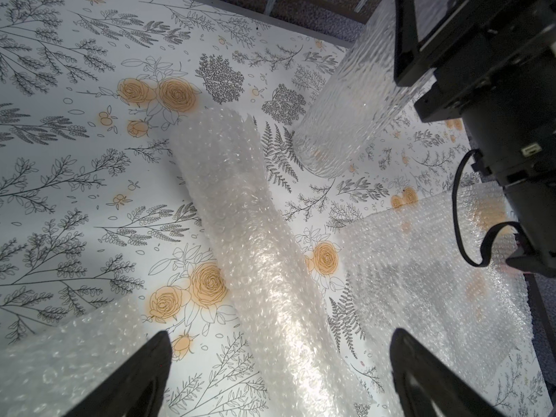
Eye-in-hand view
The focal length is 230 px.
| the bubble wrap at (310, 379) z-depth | 7.6 inches |
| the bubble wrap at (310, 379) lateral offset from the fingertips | 1.1 inches to the right |
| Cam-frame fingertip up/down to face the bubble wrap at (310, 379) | down |
